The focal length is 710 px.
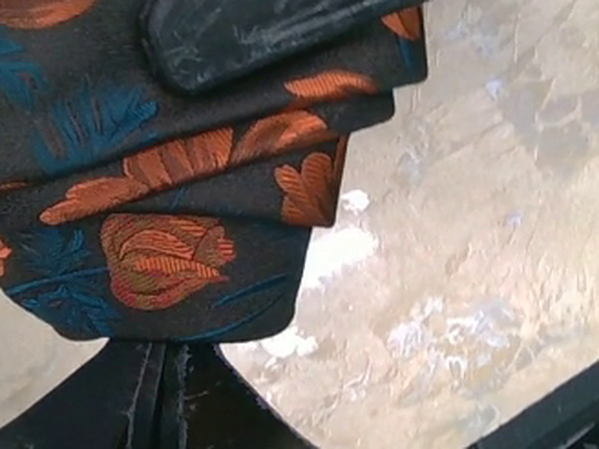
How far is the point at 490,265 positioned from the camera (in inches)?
11.62

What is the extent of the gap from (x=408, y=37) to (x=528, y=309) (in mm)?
224

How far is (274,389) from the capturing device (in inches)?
10.23

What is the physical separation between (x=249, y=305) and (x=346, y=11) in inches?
1.79

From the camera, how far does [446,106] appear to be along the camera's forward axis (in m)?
0.29

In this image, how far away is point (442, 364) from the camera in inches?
11.29

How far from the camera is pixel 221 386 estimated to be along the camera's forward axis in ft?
0.31

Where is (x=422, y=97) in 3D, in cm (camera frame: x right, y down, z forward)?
(4.7, -5.0, 28.4)

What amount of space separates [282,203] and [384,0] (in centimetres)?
3.1

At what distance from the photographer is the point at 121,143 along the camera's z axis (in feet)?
0.29

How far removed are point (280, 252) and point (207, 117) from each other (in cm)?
2.7

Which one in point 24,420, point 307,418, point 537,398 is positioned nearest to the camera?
point 24,420

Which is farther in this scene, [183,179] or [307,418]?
[307,418]

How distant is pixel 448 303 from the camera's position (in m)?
0.29

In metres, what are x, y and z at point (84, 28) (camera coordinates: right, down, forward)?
(-0.026, -0.024, 0.084)

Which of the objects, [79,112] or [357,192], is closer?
[79,112]

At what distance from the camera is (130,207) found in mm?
97

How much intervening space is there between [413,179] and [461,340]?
66 millimetres

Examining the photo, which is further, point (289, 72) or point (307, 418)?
point (307, 418)

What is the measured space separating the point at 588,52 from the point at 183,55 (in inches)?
10.72

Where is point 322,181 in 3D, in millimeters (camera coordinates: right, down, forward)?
(3, -6, 104)

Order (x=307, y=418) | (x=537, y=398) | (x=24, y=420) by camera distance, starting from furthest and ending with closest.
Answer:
(x=537, y=398) > (x=307, y=418) > (x=24, y=420)

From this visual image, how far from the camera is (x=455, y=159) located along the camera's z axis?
289mm
